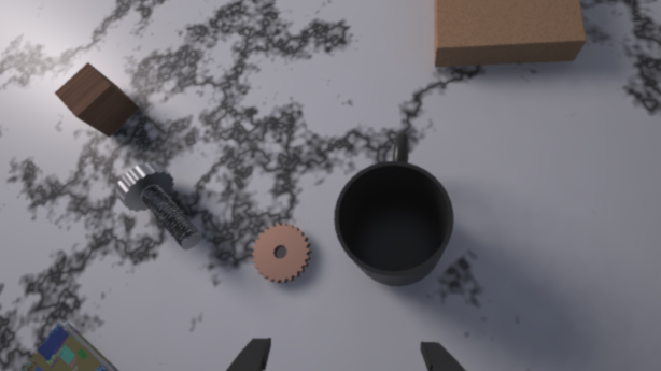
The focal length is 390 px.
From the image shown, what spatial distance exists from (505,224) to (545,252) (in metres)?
0.035

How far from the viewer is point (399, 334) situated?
0.997 feet

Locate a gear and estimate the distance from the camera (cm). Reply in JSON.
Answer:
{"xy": [292, 257], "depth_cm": 33.2}

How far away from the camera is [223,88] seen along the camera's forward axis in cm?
41.5

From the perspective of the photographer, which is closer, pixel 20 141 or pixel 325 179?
pixel 325 179

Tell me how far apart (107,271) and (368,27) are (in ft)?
1.162

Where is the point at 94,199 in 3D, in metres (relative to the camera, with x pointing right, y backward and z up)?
(-0.241, -0.399, -0.014)

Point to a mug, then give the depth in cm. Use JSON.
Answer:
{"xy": [394, 219], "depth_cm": 33.0}

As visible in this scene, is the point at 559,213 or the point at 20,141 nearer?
the point at 559,213

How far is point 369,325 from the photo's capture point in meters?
0.310

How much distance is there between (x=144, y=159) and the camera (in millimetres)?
404

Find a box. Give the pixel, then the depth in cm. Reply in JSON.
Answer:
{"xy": [506, 28], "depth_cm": 34.3}

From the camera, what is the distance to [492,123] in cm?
34.6

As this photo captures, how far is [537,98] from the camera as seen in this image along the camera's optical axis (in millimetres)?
346

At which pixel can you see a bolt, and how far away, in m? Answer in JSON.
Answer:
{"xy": [151, 193], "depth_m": 0.352}

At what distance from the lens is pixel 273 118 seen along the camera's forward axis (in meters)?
0.391

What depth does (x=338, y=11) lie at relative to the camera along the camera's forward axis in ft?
1.377

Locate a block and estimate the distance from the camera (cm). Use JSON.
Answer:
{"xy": [97, 100], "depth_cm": 38.5}

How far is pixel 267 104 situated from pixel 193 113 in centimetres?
8.2

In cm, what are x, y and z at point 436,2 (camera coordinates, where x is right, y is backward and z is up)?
(10.0, -36.6, 17.3)

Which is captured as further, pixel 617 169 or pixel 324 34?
pixel 324 34

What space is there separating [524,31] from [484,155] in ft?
0.374
